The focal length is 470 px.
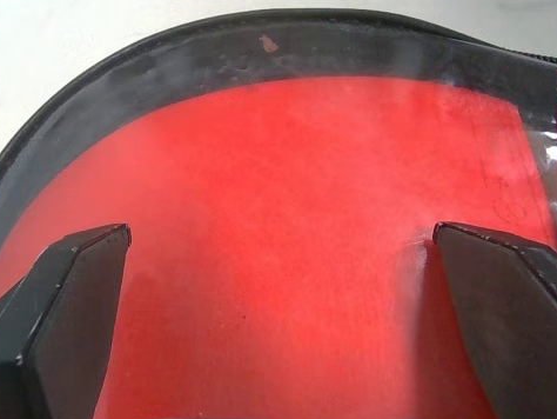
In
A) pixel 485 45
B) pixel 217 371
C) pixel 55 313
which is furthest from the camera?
pixel 485 45

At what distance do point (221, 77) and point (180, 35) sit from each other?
0.070ft

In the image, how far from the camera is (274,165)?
126 mm

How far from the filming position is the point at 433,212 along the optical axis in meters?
0.116

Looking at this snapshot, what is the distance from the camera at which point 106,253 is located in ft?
0.283

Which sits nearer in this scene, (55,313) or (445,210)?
(55,313)

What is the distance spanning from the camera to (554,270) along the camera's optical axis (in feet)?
0.242

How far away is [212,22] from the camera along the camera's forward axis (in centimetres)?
15.1

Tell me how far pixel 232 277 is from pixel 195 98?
2.40 inches

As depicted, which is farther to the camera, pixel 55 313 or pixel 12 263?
pixel 12 263

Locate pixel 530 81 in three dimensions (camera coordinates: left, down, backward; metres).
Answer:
(-0.069, -0.035, -0.130)

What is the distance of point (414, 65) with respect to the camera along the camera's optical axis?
0.139 metres

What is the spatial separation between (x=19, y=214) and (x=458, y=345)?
4.45 inches

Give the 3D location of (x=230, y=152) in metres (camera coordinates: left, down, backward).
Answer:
(0.013, -0.016, -0.130)

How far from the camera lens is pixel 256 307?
0.106 m

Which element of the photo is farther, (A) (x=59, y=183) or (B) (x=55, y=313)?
(A) (x=59, y=183)

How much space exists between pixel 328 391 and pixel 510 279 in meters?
0.042

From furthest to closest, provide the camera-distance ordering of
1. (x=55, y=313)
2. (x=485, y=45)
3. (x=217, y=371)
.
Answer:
(x=485, y=45) → (x=217, y=371) → (x=55, y=313)

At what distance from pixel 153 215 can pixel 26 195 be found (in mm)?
38

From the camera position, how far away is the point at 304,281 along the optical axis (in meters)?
0.109

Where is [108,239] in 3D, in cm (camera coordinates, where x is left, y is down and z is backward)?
(3.3, 0.6, -8.8)

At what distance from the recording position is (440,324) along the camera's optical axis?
100 millimetres
